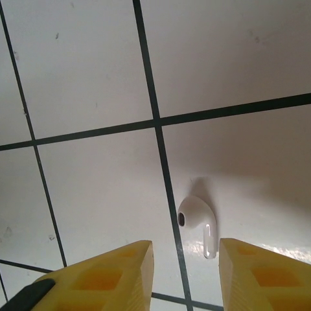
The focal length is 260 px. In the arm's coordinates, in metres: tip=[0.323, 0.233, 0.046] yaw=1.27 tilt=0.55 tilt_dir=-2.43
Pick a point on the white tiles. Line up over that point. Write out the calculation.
White tiles: at (278, 71)
Spot straight below the gripper: (216, 219)
Gap right in the image ≈ 0.024 m
Gap up in the image ≈ 0.065 m
Image right, in the arm's axes = (cos(yaw), sin(yaw)) = (cos(1.27), sin(1.27)) = (0.296, 0.955)
Image up, in the arm's axes = (-sin(yaw), cos(yaw)) = (-0.955, 0.296)
Move = gap right · image right + gap up · image up = 0.024 · (0.296, 0.955) + 0.065 · (-0.955, 0.296) = (-0.055, 0.042) m
Target = tip + move = (0.323, 0.233) + (-0.055, 0.042) = (0.268, 0.275) m
Distance to move = √((-0.055)² + 0.042²) = 0.069 m
Lined up before moving (within 0.02 m)? 0.069 ≥ 0.02, so no
